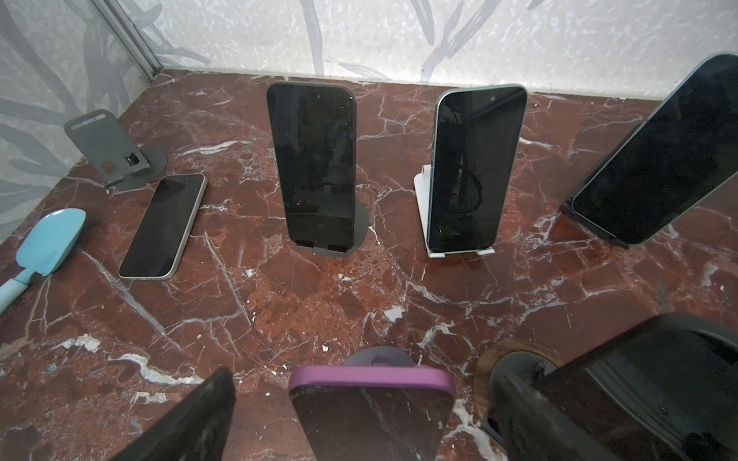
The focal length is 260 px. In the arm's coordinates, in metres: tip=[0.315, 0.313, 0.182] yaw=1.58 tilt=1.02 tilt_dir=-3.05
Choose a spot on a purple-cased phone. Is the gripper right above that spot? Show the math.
Purple-cased phone: at (371, 411)
Where the gripper would land: (360, 383)
Error right in the image ~ 0.002 m
Error up in the image ~ -0.010 m
Image right, in the arm's axes = (cos(yaw), sin(yaw)) = (cos(1.58), sin(1.58)) = (-0.009, 1.000)
Image up, in the arm's axes = (-sin(yaw), cos(yaw)) = (-1.000, -0.009)
Move = error right * image right + error up * image up = 0.002 * (-0.009, 1.000) + (-0.010) * (-1.000, -0.009) = (0.010, 0.002) m
New position = tip + move = (0.315, 0.313) + (0.010, 0.002) = (0.325, 0.315) m
Length of the move = sqrt(0.010**2 + 0.002**2) = 0.010 m
Lined up (within 0.02 m)? 0.010 < 0.02, so yes
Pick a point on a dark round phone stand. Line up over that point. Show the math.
Dark round phone stand: at (379, 357)
Where the gripper would land: (360, 383)
Error right in the image ~ -0.001 m
Error up in the image ~ 0.028 m
Image right, in the arm's axes = (cos(yaw), sin(yaw)) = (cos(1.58), sin(1.58)) = (-0.009, 1.000)
Image up, in the arm's axes = (-sin(yaw), cos(yaw)) = (-1.000, -0.009)
Move = error right * image right + error up * image up = -0.001 * (-0.009, 1.000) + 0.028 * (-1.000, -0.009) = (-0.028, -0.001) m
New position = tip + move = (0.315, 0.313) + (-0.028, -0.001) = (0.287, 0.312) m
Length of the move = sqrt((-0.028)**2 + (-0.001)**2) = 0.028 m
Lined up to begin with (within 0.02 m)? 0.028 >= 0.02, so no
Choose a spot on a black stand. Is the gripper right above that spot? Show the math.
Black stand: at (570, 208)
Where the gripper would land: (360, 383)
Error right in the image ~ 0.224 m
Error up in the image ~ 0.167 m
Image right, in the arm's axes = (cos(yaw), sin(yaw)) = (cos(1.58), sin(1.58)) = (-0.009, 1.000)
Image up, in the arm's axes = (-sin(yaw), cos(yaw)) = (-1.000, -0.009)
Move = error right * image right + error up * image up = 0.224 * (-0.009, 1.000) + 0.167 * (-1.000, -0.009) = (-0.169, 0.222) m
New position = tip + move = (0.315, 0.313) + (-0.169, 0.222) = (0.146, 0.535) m
Length of the move = sqrt((-0.169)**2 + 0.222**2) = 0.279 m
Lined up (within 0.02 m)? 0.279 >= 0.02, so no
